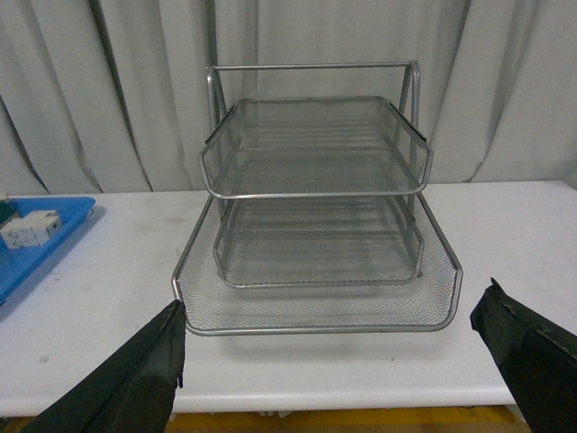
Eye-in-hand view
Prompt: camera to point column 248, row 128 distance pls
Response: Looks like 26.1 in.

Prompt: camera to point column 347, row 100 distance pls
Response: Looks like 24.8 in.

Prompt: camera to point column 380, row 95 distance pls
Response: Looks like 24.6 in.

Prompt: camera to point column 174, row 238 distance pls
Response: Looks like 23.8 in.

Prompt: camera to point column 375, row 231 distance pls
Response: Looks like 23.6 in.

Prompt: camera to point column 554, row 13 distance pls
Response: Looks like 21.6 in.

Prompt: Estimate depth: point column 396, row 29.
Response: I'd say 22.4 in.

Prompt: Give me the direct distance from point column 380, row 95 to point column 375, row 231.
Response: About 9.4 in apart.

